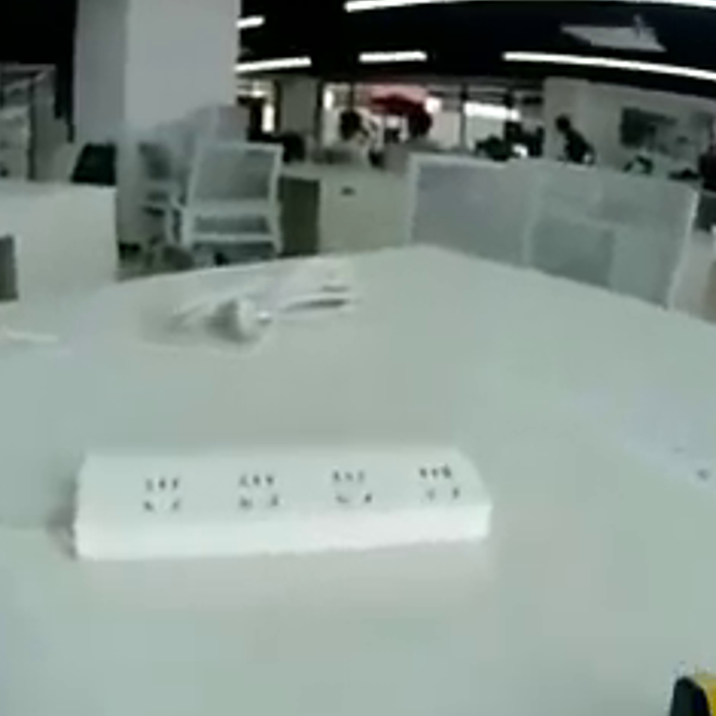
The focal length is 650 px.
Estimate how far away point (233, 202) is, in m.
2.970
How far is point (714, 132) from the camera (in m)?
3.528
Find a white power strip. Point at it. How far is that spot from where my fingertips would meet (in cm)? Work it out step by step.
Where the fingertips would meet: pixel (350, 678), depth ≈ 12.8 cm
White power strip: pixel (248, 501), depth ≈ 29.3 cm
Ahead = object depth - fingertip depth = 29.3 - 12.8 = 16.5 cm
Right of the fingertips ≈ -3.3 cm
Down from the fingertips ≈ -1.6 cm
Distance = √(ahead² + right² + down²) = √(16.5² + (-3.3)² + (-1.6)²) = 16.9 cm
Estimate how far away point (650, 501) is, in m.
0.347
